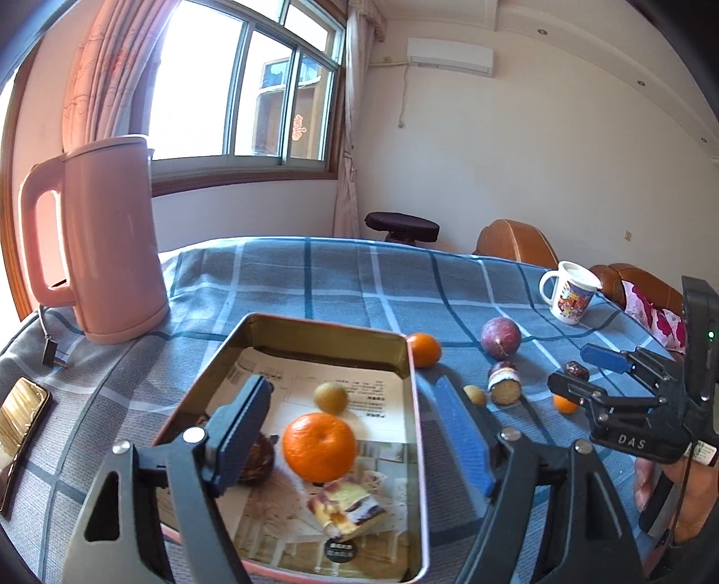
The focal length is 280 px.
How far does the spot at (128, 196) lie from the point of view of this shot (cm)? about 21.1 cm
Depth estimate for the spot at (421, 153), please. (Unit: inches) about 86.3 in
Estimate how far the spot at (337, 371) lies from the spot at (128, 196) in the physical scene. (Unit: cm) about 30.1 cm
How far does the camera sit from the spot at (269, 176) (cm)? about 147.0 cm
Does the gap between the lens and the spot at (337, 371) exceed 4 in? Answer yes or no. yes
